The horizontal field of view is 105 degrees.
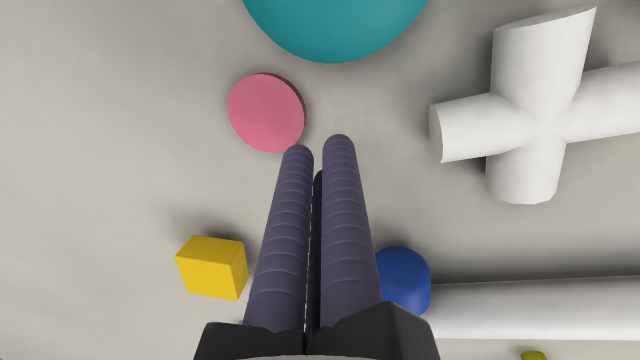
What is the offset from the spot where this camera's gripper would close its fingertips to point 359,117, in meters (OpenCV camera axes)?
(0.025, -0.027, 0.020)

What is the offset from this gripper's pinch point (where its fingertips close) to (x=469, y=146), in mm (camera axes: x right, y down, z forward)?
(76, -4, -14)

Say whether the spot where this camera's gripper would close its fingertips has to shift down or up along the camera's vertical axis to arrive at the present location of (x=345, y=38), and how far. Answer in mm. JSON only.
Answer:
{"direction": "up", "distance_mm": 50}

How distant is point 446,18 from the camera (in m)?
0.13

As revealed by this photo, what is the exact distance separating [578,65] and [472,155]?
53 millimetres

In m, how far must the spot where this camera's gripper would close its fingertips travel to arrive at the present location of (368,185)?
0.06

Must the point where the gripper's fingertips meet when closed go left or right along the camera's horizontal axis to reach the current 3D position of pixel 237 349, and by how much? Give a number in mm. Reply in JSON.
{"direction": "left", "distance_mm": 20}

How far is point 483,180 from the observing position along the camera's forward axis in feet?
0.56

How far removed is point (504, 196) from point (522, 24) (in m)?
0.09

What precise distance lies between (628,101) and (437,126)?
2.95 inches

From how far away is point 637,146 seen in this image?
0.14m

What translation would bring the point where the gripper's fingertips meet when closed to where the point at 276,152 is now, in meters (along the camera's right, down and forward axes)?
(-0.032, -0.006, 0.034)

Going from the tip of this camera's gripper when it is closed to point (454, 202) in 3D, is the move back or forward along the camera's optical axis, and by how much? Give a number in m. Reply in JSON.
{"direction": "forward", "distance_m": 0.042}

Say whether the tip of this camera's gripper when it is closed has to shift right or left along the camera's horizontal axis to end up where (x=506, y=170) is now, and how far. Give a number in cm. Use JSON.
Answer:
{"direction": "right", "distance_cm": 10.1}

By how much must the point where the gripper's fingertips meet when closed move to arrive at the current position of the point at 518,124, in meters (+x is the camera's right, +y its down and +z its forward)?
(0.094, -0.013, -0.023)

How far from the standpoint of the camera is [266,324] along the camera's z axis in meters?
0.06

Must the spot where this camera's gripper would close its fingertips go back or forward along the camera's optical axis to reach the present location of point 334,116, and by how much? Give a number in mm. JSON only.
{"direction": "forward", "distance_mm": 22}

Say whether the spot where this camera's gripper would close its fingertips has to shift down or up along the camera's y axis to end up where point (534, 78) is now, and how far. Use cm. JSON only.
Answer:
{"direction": "up", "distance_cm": 3.1}

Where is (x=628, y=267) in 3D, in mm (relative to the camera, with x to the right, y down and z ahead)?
(235, 67, 187)

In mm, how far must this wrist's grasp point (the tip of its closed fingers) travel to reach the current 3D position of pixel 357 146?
41
